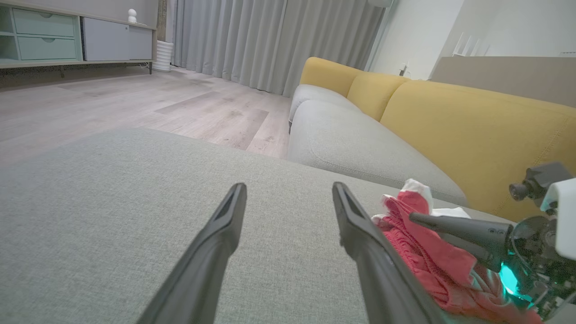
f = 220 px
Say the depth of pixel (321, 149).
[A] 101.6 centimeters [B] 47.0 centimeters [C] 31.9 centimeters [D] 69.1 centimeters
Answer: [D] 69.1 centimeters
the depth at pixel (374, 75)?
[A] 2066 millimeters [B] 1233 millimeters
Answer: [A] 2066 millimeters
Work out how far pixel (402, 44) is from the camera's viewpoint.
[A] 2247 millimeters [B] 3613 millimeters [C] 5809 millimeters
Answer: [A] 2247 millimeters
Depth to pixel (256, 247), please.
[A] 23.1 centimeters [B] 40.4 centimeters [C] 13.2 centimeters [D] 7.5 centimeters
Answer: [A] 23.1 centimeters
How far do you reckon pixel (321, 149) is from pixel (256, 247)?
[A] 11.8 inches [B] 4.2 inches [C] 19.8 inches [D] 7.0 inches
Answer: [C] 19.8 inches
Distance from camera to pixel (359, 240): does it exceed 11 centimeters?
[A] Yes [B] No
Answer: [B] No
